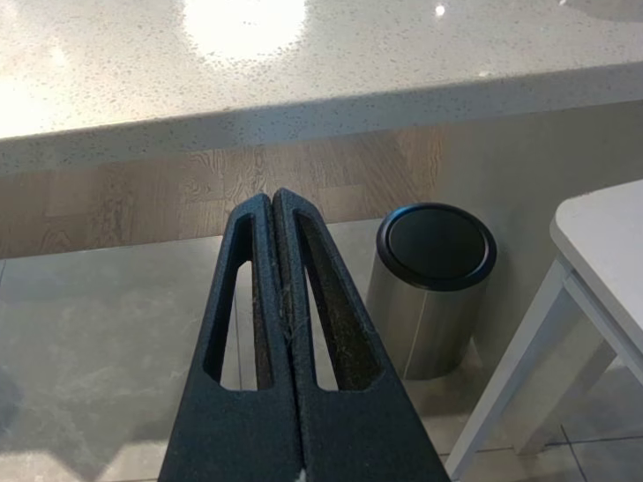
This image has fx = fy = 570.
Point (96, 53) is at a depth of 50 centimetres.
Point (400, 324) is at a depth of 110 centimetres.
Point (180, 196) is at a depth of 153 centimetres.
